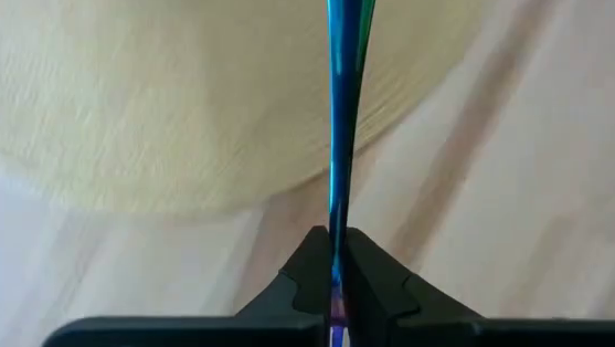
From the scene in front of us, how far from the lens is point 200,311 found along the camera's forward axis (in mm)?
200

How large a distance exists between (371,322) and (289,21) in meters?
0.179

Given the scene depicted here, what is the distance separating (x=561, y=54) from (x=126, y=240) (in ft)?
0.879

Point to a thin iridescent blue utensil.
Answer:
[340,126]

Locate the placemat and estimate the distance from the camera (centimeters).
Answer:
(150,104), 20.6 centimeters

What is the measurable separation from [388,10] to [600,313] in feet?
0.668

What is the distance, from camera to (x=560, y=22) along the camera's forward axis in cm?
20.1

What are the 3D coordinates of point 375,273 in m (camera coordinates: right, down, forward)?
(0.014, 0.021, 0.074)

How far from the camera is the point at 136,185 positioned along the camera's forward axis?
0.203 meters

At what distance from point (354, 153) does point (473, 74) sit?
8.0 centimetres

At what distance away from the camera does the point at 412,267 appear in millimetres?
197

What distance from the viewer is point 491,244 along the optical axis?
0.643 feet

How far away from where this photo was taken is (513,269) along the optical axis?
0.639 feet

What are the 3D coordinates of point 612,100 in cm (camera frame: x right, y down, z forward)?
(16.9, -4.1, 19.8)

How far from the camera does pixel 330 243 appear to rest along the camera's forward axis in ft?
0.304

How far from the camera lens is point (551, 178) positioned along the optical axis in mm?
197
